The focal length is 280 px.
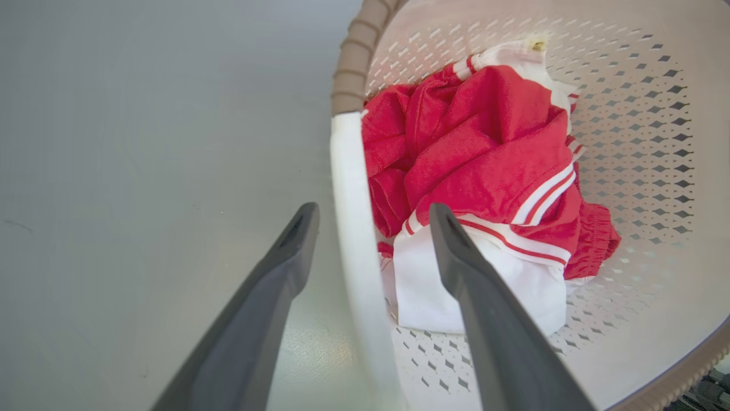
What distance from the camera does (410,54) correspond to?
6.22 inches

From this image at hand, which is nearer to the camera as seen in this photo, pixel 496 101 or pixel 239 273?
pixel 496 101

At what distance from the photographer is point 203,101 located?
0.649 feet

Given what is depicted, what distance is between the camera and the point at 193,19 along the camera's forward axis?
191 mm

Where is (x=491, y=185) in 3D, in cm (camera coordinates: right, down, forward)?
(7.7, -0.7, 16.7)

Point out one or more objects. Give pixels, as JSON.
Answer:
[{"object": "white handle", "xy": [348, 172]}]

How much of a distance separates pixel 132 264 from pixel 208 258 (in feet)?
0.164

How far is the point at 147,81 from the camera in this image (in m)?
0.186

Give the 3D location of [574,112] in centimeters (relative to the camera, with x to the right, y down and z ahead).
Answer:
(19.1, -7.6, 24.7)

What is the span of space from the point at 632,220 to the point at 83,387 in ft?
1.476

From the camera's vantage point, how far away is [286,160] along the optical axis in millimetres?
217

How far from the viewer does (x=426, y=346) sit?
18.3cm

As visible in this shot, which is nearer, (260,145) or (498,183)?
(498,183)

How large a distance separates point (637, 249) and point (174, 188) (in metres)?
0.366

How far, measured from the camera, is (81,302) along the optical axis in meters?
0.183

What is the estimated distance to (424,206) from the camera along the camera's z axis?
0.182 m

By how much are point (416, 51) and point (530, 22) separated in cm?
8.0

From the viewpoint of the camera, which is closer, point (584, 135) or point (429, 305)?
point (429, 305)
